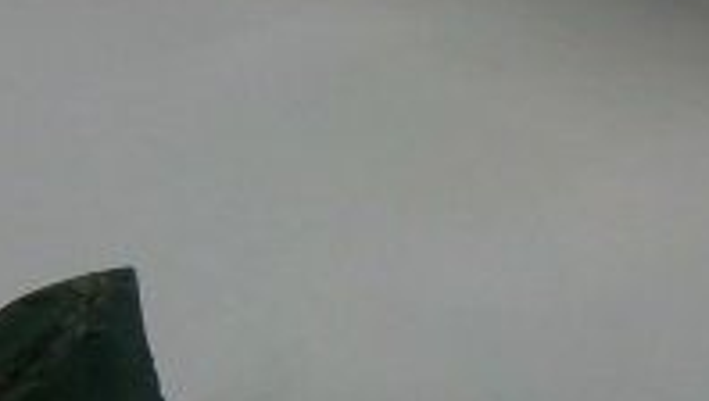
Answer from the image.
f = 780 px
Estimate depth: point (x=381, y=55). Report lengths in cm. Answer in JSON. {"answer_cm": 26.8}
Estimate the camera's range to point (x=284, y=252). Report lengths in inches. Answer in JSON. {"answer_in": 7.9}
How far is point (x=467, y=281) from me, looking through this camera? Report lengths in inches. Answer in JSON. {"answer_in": 7.7}
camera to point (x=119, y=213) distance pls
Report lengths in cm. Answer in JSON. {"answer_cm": 20.9}
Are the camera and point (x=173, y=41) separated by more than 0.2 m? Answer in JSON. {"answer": true}
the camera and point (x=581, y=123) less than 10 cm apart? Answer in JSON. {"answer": false}
